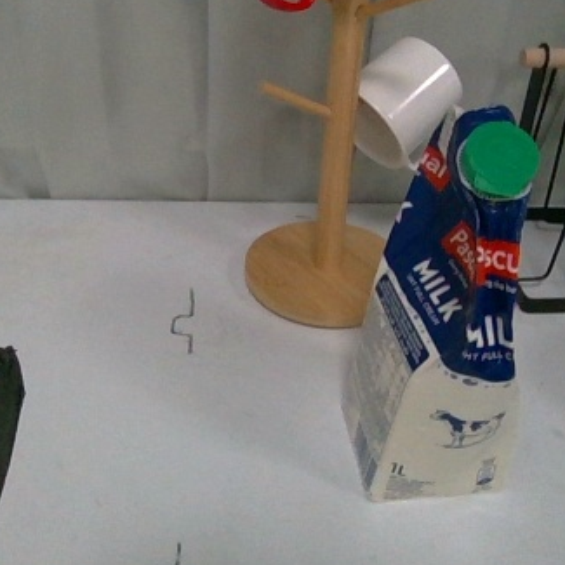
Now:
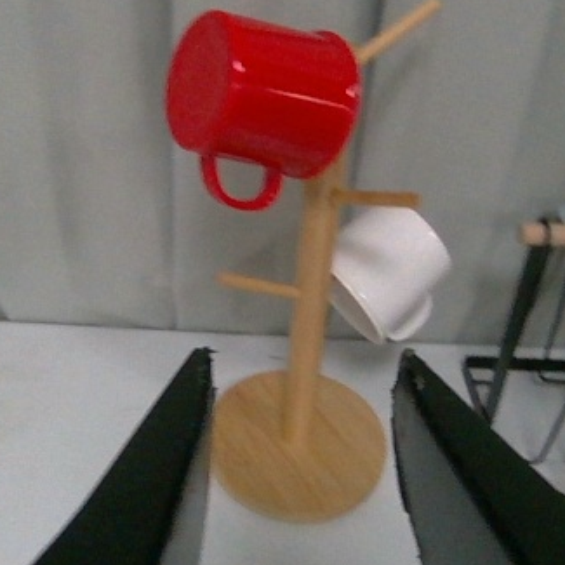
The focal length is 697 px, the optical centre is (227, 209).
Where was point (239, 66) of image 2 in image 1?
out of view
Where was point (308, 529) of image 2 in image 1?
[343, 334]
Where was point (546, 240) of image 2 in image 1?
[546, 62]
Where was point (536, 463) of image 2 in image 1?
[542, 279]
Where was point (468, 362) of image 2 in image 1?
hidden
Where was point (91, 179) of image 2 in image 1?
[133, 40]
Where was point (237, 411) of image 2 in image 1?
[272, 250]
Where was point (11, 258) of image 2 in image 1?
[58, 125]
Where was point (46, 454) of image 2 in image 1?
[100, 291]
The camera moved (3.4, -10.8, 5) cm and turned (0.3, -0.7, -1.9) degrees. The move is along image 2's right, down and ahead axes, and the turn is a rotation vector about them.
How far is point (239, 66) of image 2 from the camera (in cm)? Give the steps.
Match in image 1: out of view, so can't triangulate
Depth by eye ≈ 29.6 cm
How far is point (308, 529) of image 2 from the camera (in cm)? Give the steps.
Match in image 1: (343, 334)
Lens distortion: small
With the camera's turn undone = (343, 334) rotated by (-0.3, 0.7, 1.9) degrees = (348, 342)
Shift in y = 342 - 529 = -187 px
Pixels from centre = 342 - 209 = 133 px
Depth = (focal length · move down - pixels from centre · move ahead) / shift = (697 · (-10.8) - 133 · 5) / (-187) = (-7527.6 - 665) / (-187) = -8192.6 / (-187) = 43.8 cm
